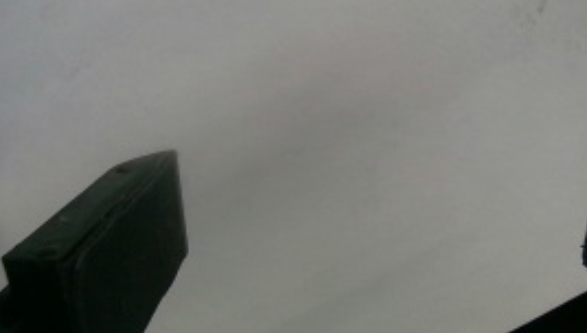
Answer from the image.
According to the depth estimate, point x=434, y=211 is 184 millimetres from the camera.
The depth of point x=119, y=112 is 173 millimetres.
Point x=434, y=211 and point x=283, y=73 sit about 79 millimetres from each other.
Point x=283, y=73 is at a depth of 171 millimetres.
